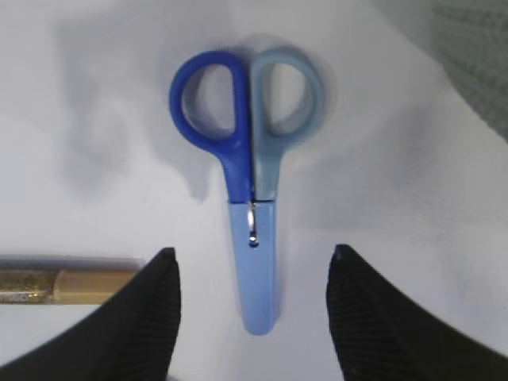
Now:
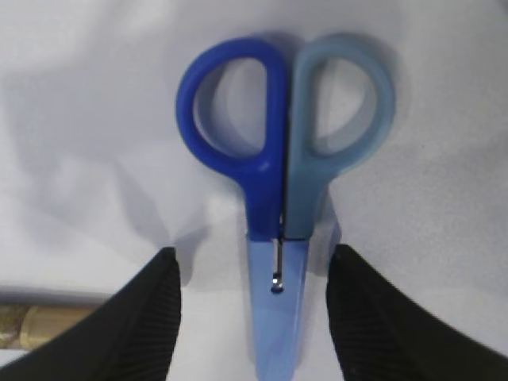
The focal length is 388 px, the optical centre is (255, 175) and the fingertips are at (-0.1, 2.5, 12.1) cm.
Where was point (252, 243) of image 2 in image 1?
[232, 205]
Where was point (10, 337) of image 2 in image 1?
[45, 293]
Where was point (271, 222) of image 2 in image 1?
[244, 188]
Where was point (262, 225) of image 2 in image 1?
[238, 190]
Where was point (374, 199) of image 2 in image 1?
[321, 169]
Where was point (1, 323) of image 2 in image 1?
[36, 281]
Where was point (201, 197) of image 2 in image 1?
[190, 171]
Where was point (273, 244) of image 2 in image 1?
[248, 207]
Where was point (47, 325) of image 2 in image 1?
[77, 282]
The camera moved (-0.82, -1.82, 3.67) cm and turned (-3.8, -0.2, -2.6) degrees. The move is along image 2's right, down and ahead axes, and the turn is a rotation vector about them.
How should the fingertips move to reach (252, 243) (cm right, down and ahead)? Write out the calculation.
Same point in image 1: (232, 205)
Lens distortion: small
Without the rotation = (232, 205) rotated by (3.8, 0.2, 2.6) degrees = (233, 178)
Disparity in y = 178 - 243 = -65 px
Pixels from centre = 178 - 175 = 3 px
Depth = (focal length × move down - pixels from centre × move ahead) / disparity = (388 × (-1.82) - 3 × 3.67) / (-65) = (-706.16 - 11.01) / (-65) = -717.17 / (-65) = 11.0 cm
Right of the camera = (x - centre x) × depth / focal length = (252 - 255) × 11.0 / 388 = -0.1 cm
Down from the camera = (y - centre y) × depth / focal length = (243 - 175) × 11.0 / 388 = 1.9 cm
Offset = (right, down, depth) - fingertips = (-0.1, 1.9, 11.0) - (-0.1, 2.5, 12.1) = (0.0, -0.6, -1.1) cm
Between the fingers? maybe
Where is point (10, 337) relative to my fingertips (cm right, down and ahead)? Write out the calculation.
Same point in image 1: (45, 293)
Lens distortion: small
Without the rotation = (45, 293) rotated by (3.8, 0.2, 2.6) degrees = (46, 256)
Disparity in y = 256 - 337 = -81 px
Pixels from centre = 256 - 175 = 81 px
Depth = (focal length × move down - pixels from centre × move ahead) / disparity = (388 × (-1.82) - 81 × 3.67) / (-81) = (-706.16 - 297.27) / (-81) = -1003.43 / (-81) = 12.4 cm
Right of the camera = (x - centre x) × depth / focal length = (10 - 255) × 12.4 / 388 = -7.8 cm
Down from the camera = (y - centre y) × depth / focal length = (337 - 175) × 12.4 / 388 = 5.2 cm
Offset = (right, down, depth) - fingertips = (-7.8, 5.2, 12.4) - (-0.1, 2.5, 12.1) = (-7.7, 2.7, 0.3) cm
Between the fingers? no
